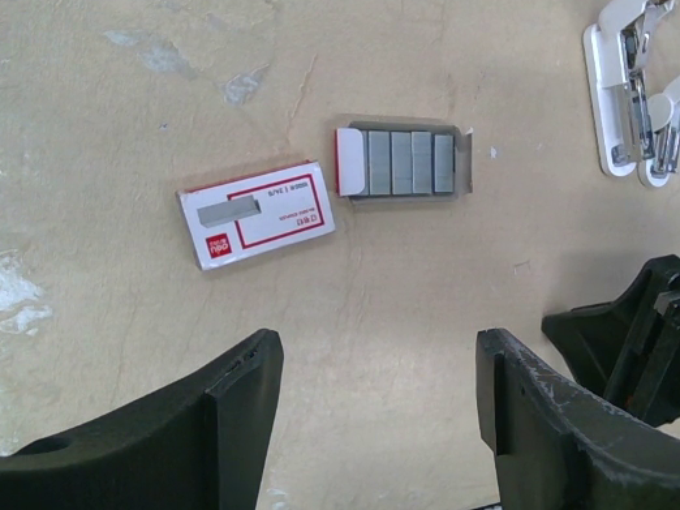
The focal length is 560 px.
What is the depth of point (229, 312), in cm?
28.1
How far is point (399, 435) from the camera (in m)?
0.33
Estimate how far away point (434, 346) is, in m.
0.34
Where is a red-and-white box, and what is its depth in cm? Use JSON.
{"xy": [254, 214], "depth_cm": 26.7}
